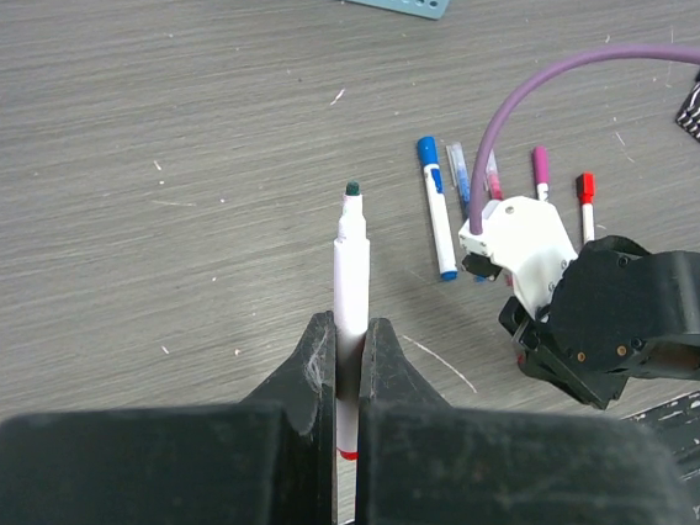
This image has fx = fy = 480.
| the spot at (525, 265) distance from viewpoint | 29.1cm |
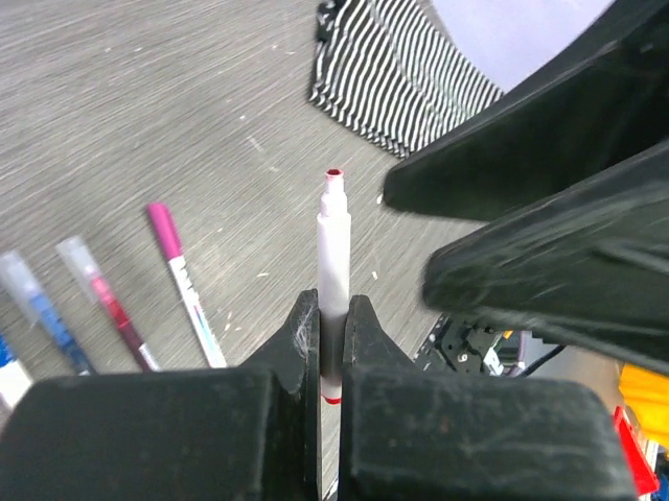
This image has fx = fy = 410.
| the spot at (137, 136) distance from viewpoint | 29.7cm |
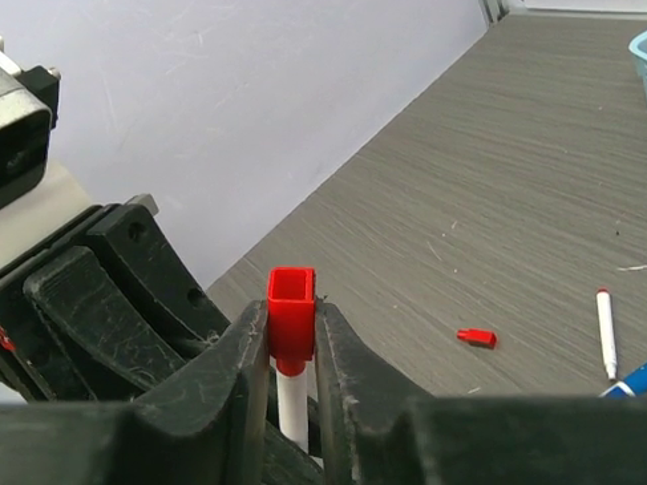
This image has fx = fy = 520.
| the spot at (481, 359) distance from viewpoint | 47.4cm |
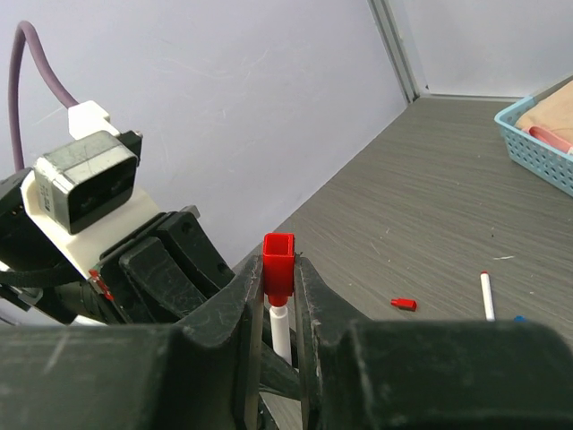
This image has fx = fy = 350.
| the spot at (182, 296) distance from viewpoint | 19.0cm |
